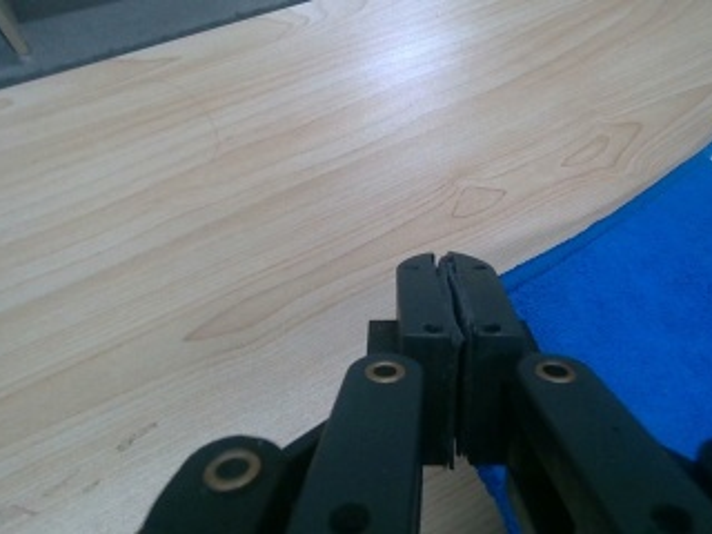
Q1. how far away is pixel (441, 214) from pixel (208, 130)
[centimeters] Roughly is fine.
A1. Straight line: 13 centimeters.

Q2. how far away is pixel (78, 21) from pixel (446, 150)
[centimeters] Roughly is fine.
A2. Straight line: 135 centimeters.

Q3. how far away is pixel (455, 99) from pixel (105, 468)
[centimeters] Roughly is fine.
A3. Straight line: 23 centimeters.

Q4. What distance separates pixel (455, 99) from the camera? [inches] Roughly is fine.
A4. I'd say 10 inches.

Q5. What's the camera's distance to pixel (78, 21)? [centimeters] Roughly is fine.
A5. 124 centimeters.

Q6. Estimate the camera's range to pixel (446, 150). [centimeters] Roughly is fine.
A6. The depth is 24 centimeters.

